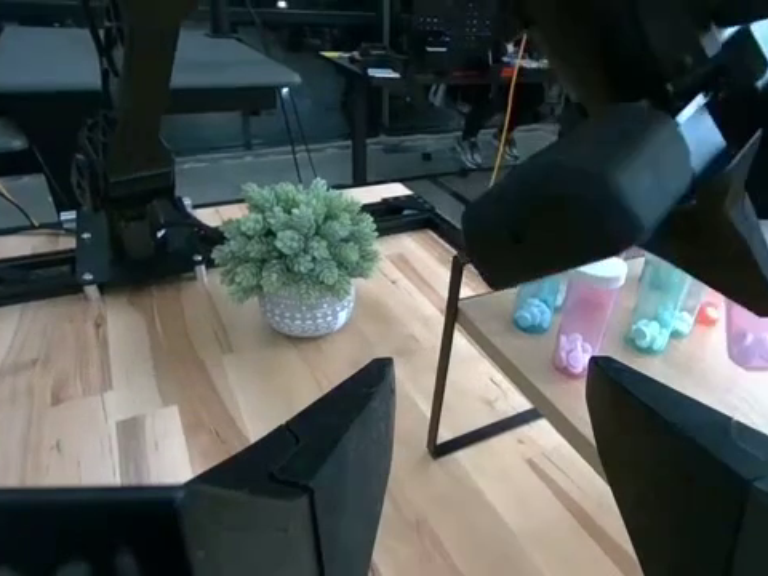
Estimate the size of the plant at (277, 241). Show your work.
Real size ≈ 14.4 cm
Edge pixels: (217, 246), (377, 235)
Size in pixels = √((377 − 217)² + (246 − 235)²) = 160 px
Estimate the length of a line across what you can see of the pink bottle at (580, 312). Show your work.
Real size ≈ 2.2 cm
Edge pixels: (563, 306), (607, 322)
Size in pixels = √((607 − 563)² + (322 − 306)²) = 47 px
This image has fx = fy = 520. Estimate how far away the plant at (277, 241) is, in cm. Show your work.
Distance = focal length × real size ÷ size in pixels = 520 × 14.4 ÷ 160 = 46.8 cm
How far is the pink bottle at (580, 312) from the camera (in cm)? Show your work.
Distance = focal length × real size ÷ size in pixels = 520 × 2.2 ÷ 47 = 24.3 cm
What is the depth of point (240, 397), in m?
0.436
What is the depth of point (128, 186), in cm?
51.3
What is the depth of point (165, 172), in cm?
52.8
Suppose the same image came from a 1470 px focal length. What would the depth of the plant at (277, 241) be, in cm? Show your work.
Distance = focal length × real size ÷ size in pixels = 1470 × 14.4 ÷ 160 = 132.3 cm
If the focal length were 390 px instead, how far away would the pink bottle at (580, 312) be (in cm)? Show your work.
Distance = focal length × real size ÷ size in pixels = 390 × 2.2 ÷ 47 = 18.3 cm
